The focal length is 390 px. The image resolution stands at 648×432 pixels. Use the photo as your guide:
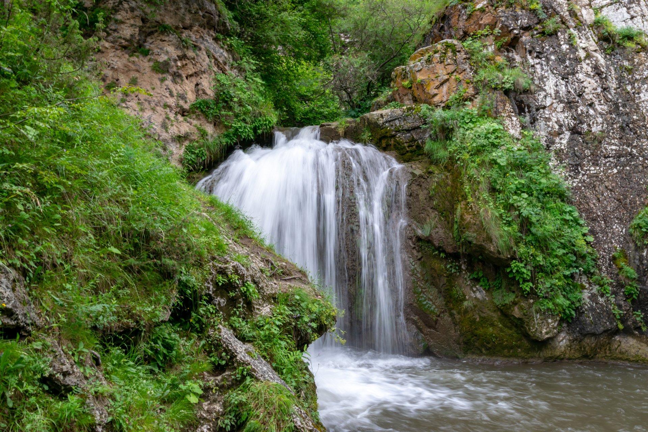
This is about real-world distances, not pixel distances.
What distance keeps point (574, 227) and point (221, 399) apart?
6.88 m

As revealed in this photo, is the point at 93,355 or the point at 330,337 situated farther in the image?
the point at 330,337

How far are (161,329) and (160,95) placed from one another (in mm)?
7033

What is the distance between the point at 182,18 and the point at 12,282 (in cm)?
888

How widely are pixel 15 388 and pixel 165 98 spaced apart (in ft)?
25.8

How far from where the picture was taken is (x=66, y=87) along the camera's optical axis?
157 inches

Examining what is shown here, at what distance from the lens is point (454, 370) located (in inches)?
247

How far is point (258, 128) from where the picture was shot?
31.8 ft

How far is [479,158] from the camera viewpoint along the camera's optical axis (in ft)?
24.4

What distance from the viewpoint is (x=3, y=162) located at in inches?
107

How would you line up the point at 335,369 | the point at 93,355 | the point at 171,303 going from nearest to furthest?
1. the point at 93,355
2. the point at 171,303
3. the point at 335,369

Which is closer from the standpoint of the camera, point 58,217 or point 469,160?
point 58,217

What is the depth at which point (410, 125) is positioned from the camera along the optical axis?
8.58 metres

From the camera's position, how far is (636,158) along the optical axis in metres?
7.66

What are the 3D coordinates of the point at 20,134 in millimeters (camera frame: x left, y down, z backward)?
(2283, -611, -2941)

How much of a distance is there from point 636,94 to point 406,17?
30.0 ft

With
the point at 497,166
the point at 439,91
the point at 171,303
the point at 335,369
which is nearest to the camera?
the point at 171,303

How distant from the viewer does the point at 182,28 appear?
30.6 ft

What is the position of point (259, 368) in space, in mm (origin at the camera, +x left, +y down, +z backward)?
(520, 1220, -3127)

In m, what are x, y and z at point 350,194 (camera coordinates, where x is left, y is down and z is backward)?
(-0.53, -0.44, -7.82)

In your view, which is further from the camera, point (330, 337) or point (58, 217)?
point (330, 337)

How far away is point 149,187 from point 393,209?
16.4 feet

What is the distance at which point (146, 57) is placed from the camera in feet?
29.0
